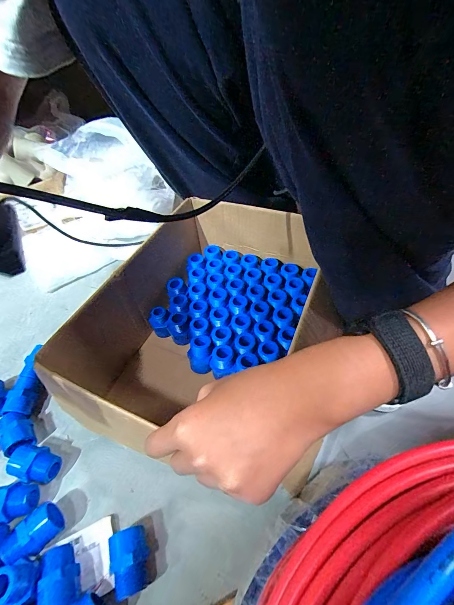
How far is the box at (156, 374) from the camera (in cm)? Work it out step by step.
Edge pixels: (50, 394), (308, 241)
Physical span: about 38.1 cm
Apparent span = sqrt((308 - 50)^2 + (394 - 241)^2) = 300 px
Focal length: about 290 px
Distance from the camera = focal length * physical span / apparent span = 290 * 38.1 / 300 = 36.8 cm
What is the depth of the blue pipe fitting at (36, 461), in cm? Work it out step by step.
Edge pixels: (6, 464), (61, 464)
Physical span: about 5.9 cm
Apparent span = 61 - 6 = 55 px
Distance from the camera = focal length * physical span / apparent span = 290 * 5.9 / 55 = 31.1 cm
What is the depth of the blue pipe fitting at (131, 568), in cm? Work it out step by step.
Edge pixels: (128, 528), (130, 597)
Physical span: about 6.1 cm
Apparent span = sqrt((130 - 128)^2 + (597 - 528)^2) = 69 px
Distance from the camera = focal length * physical span / apparent span = 290 * 6.1 / 69 = 25.6 cm
